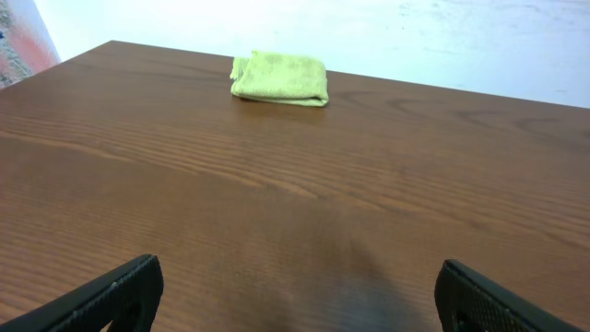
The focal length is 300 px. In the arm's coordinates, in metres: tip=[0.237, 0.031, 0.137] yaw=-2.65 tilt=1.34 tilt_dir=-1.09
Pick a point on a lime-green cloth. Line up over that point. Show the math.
Lime-green cloth: at (277, 77)
Where the gripper would land: below the picture
Gap right in the picture ≈ -0.026 m
Gap up in the picture ≈ 0.401 m
Picture right, in the arm's axes = (cos(yaw), sin(yaw)) = (cos(-2.65), sin(-2.65)) = (-0.882, -0.472)
Picture up, in the arm's axes = (-sin(yaw), cos(yaw)) = (0.472, -0.882)
Move = gap right × picture right + gap up × picture up = -0.026 × (-0.882, -0.472) + 0.401 × (0.472, -0.882) = (0.212, -0.341) m
New position = tip + move = (0.237, 0.031) + (0.212, -0.341) = (0.449, -0.310) m
Length of the move = √(0.212² + (-0.341)²) = 0.402 m
Lined up before moving (within 0.02 m)? 0.402 ≥ 0.02, so no
